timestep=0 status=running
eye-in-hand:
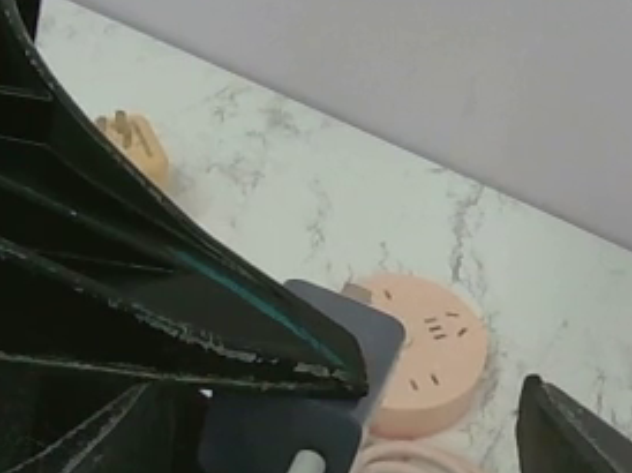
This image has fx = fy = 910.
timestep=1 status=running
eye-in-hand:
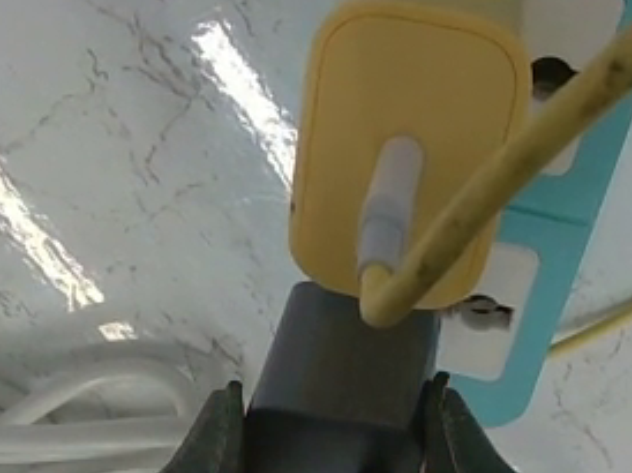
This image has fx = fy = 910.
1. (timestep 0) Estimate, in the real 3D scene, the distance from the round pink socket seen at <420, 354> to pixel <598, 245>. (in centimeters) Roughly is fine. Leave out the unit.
19
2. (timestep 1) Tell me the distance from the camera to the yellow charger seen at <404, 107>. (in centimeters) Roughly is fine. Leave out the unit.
12
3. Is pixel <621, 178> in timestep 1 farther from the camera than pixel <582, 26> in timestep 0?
no
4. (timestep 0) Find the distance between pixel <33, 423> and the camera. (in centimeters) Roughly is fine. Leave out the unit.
17
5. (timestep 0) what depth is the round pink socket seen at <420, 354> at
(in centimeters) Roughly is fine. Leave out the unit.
51
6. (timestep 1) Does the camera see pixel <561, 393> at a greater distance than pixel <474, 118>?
yes
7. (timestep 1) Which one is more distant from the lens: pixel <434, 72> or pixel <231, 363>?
pixel <231, 363>
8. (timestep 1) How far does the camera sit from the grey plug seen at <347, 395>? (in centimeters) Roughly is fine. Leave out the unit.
13
